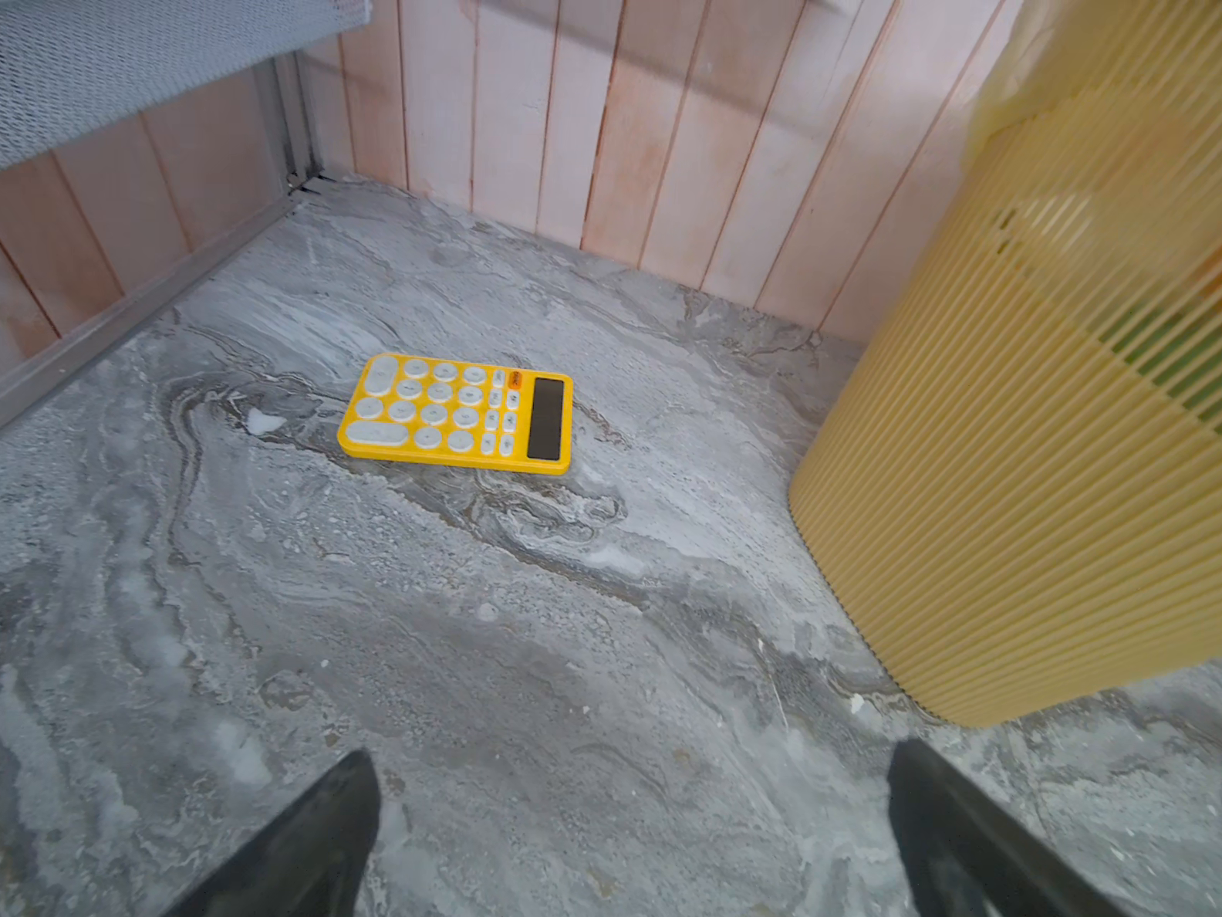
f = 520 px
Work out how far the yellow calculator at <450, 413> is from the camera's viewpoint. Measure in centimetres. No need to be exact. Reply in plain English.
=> The yellow calculator at <450, 413> lies at roughly 33 centimetres from the camera.
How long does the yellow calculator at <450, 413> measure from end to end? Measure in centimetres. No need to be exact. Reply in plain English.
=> The maximum extent of the yellow calculator at <450, 413> is roughly 14 centimetres.
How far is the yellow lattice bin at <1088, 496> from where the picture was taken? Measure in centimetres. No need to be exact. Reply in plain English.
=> From the viewpoint of this photo, the yellow lattice bin at <1088, 496> is 20 centimetres away.
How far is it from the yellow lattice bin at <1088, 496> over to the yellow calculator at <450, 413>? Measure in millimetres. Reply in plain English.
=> The straight-line distance between the yellow lattice bin at <1088, 496> and the yellow calculator at <450, 413> is 326 millimetres.
